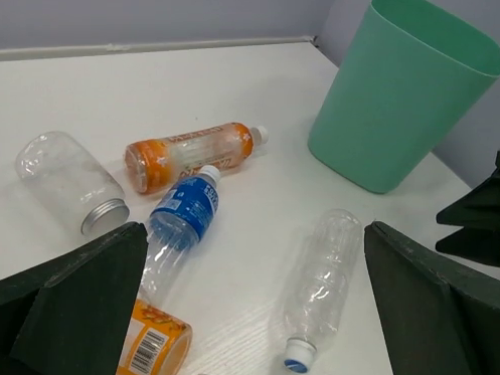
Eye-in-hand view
1. Does moving the orange juice bottle at [159, 162] rightward, as the camera sees it, eat into the gap between it and the white cap at [300, 351]?
yes
2. Reading the image from its top edge downward, does the white cap at [300, 351] come before the orange juice bottle at [159, 162]?
no
3. To check whether a tray fits between them, you run a ruler from the white cap at [300, 351] toward the orange juice bottle at [159, 162]. Which way in the picture does it point, left or right?
left
